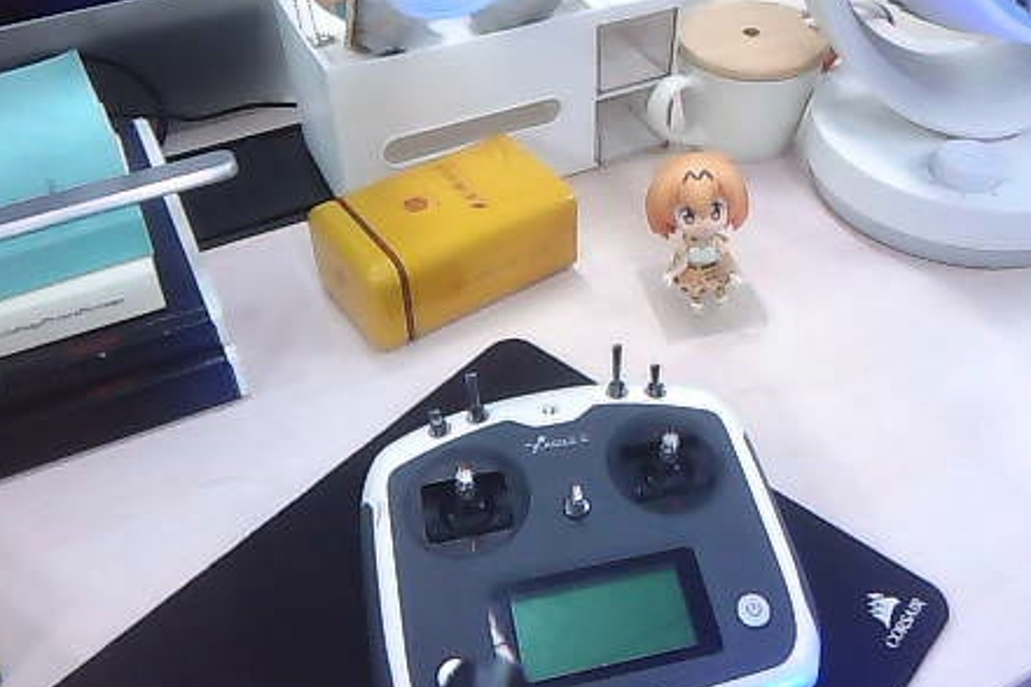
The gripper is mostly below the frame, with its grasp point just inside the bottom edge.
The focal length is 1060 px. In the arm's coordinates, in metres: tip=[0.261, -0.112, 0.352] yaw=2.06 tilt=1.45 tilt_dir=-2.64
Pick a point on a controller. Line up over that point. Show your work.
Controller: at (585, 533)
Spot straight below the gripper: below the picture
Error right in the picture ≈ -0.011 m
Error up in the picture ≈ 0.233 m
Picture right, in the arm's axes = (cos(yaw), sin(yaw)) = (cos(2.06), sin(2.06)) = (-0.470, 0.883)
Picture up, in the arm's axes = (-sin(yaw), cos(yaw)) = (-0.883, -0.470)
Move = error right * picture right + error up * picture up = -0.011 * (-0.470, 0.883) + 0.233 * (-0.883, -0.470) = (-0.201, -0.119) m
Goal = tip + move = (0.261, -0.112) + (-0.201, -0.119) = (0.060, -0.231) m
Length of the move = sqrt((-0.201)^2 + (-0.119)^2) = 0.234 m
Lined up already (within 0.02 m)? 0.234 >= 0.02, so no
